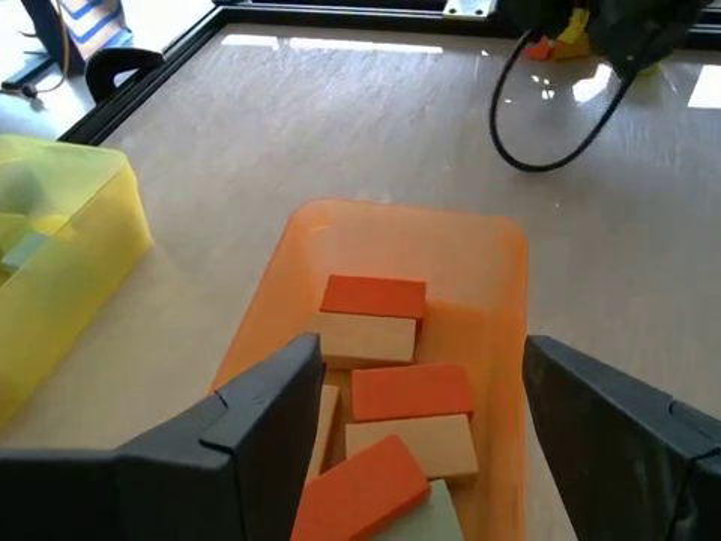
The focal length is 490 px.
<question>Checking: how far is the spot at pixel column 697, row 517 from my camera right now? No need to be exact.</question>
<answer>0.05 metres, roughly.</answer>
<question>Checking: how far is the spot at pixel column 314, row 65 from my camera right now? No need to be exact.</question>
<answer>0.53 metres, roughly.</answer>
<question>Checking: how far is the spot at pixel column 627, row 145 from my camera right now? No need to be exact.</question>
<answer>0.40 metres, roughly.</answer>
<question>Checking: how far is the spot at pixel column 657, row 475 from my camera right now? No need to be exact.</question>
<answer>0.06 metres, roughly.</answer>
